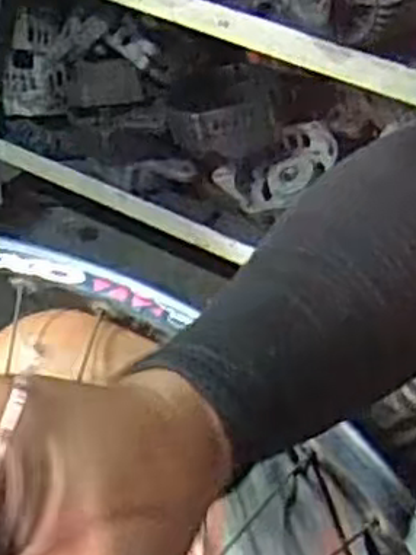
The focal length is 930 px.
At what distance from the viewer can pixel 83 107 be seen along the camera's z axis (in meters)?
1.199

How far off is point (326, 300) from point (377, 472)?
0.144m

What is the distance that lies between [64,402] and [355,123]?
93.1 cm

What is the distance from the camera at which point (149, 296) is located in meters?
0.527

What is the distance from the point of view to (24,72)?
124.7 centimetres

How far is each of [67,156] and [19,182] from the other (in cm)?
15.0

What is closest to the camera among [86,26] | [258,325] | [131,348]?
[258,325]

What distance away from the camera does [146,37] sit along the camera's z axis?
3.637 feet

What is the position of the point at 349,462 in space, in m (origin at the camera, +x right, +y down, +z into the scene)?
(0.073, 0.094, 0.501)

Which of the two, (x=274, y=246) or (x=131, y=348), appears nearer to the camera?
(x=274, y=246)

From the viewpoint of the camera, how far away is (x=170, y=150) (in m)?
1.190

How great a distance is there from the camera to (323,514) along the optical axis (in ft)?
1.602

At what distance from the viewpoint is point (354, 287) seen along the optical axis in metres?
0.399

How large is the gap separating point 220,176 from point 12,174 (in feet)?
1.284

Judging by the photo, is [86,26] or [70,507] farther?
[86,26]

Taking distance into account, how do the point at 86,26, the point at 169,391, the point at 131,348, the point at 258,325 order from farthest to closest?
1. the point at 86,26
2. the point at 131,348
3. the point at 258,325
4. the point at 169,391

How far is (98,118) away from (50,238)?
0.826 feet

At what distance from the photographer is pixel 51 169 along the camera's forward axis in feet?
4.274

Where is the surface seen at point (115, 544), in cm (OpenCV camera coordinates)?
(-2.6, 7.4, 27.4)

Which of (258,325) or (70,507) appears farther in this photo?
(258,325)

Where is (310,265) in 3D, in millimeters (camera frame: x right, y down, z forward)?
(44, -6, 406)

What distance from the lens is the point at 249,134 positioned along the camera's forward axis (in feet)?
3.666

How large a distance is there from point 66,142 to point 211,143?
247 mm
